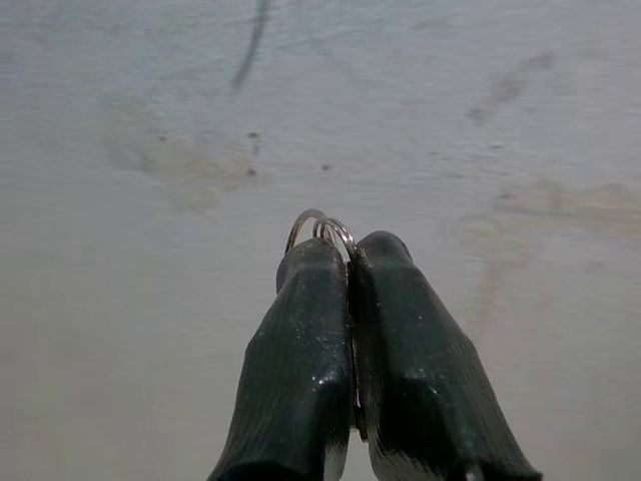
* **the surface at (463, 93) camera range:** 9.2 inches
* **sensor-to-surface at (226, 250) distance:** 12.3 inches
* **range to the surface at (360, 150):** 10.3 inches
* **depth of the surface at (255, 173):** 11.1 inches
* **measured distance the surface at (255, 173) to the surface at (543, 306):** 8.8 inches
